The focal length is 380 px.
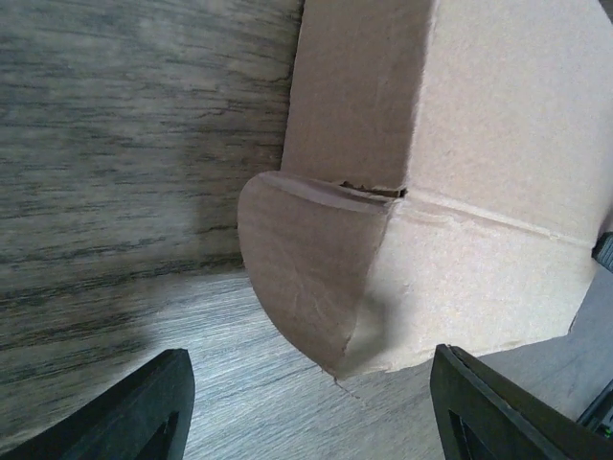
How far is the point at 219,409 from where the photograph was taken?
0.395ft

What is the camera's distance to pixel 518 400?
63 mm

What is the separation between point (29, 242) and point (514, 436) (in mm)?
104

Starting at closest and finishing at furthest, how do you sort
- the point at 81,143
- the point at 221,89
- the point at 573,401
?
the point at 81,143
the point at 221,89
the point at 573,401

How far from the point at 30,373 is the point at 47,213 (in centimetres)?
3.8

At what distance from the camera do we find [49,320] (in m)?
0.089

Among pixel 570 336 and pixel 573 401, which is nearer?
pixel 570 336

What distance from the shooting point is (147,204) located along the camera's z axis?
0.327 feet

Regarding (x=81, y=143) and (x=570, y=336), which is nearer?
(x=81, y=143)

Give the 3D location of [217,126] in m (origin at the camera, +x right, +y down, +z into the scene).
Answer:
(-0.027, -0.031, 0.110)

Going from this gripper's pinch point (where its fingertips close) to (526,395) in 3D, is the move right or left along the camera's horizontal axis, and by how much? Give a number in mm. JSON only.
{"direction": "right", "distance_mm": 37}

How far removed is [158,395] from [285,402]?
73mm

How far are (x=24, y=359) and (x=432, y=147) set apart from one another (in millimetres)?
108

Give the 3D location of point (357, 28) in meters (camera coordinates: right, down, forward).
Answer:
(0.012, -0.054, 0.098)

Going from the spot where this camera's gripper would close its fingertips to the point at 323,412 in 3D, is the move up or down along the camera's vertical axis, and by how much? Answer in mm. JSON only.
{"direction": "down", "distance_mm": 37}

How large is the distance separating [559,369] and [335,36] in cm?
36.3

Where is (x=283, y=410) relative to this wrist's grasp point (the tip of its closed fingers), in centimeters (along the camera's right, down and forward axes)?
(-1.1, 3.0, 4.2)

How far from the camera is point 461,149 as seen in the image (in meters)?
0.098

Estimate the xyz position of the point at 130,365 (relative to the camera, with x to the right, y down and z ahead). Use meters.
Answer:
(-0.049, 0.036, 0.101)

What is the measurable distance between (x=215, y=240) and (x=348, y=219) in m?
0.045

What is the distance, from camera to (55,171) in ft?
0.282

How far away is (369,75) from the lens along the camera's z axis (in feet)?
0.308

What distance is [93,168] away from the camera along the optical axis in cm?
9.1

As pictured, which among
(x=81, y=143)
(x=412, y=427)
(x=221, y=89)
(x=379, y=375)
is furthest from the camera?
(x=412, y=427)

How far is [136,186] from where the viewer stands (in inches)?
3.84

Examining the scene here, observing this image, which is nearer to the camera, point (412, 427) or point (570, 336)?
point (412, 427)

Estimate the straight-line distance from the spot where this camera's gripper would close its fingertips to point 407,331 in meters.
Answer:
0.028
